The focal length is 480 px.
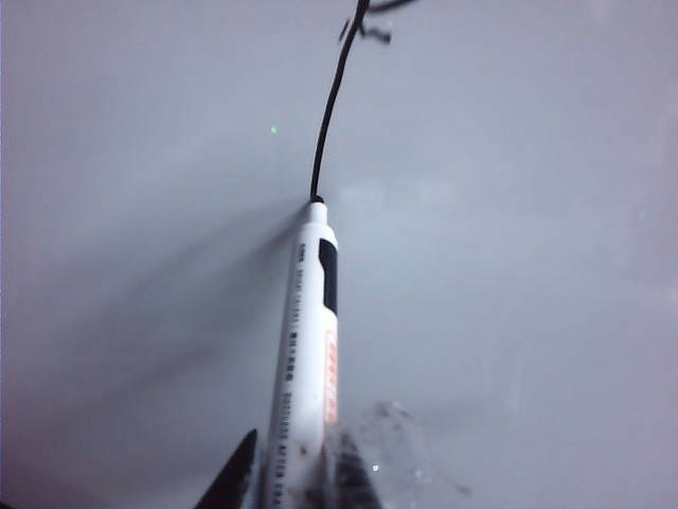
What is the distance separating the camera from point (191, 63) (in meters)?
0.174

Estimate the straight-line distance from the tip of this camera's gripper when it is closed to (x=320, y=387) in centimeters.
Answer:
1.7

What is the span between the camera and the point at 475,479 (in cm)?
21.0

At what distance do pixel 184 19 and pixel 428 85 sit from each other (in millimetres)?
88

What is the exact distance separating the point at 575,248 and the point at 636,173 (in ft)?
0.092

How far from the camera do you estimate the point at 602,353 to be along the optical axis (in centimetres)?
16.6

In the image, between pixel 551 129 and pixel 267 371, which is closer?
pixel 551 129

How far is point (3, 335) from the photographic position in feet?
0.822

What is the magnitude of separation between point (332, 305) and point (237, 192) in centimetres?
7.8

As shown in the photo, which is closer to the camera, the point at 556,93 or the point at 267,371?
the point at 556,93

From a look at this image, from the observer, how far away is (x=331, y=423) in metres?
0.105

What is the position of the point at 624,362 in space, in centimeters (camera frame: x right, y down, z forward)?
(9.5, 3.7, 16.5)

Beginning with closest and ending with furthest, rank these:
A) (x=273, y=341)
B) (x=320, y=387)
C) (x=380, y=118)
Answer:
(x=320, y=387) → (x=380, y=118) → (x=273, y=341)

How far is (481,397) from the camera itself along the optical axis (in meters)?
0.191

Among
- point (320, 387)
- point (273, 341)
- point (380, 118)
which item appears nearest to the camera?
point (320, 387)

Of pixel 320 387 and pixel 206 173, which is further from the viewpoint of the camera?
pixel 206 173

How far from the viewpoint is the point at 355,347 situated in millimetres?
202

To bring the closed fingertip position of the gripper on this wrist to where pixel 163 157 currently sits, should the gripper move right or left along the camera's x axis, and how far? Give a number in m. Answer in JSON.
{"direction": "left", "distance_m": 0.064}

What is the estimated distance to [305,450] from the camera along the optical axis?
96 millimetres

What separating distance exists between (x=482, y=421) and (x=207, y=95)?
0.166m

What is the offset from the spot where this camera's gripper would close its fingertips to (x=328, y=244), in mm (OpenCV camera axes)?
(4, -40, 54)

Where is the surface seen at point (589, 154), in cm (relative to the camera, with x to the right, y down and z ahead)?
(7.2, -2.9, 14.2)

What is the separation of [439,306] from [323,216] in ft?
0.185

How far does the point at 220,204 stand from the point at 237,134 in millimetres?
31

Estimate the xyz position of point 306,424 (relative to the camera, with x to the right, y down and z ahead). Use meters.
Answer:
(-0.008, 0.036, 0.102)

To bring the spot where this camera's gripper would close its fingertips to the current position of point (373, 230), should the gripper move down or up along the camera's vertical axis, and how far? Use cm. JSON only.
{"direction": "up", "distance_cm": 4.5}

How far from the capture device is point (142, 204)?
20.7 centimetres
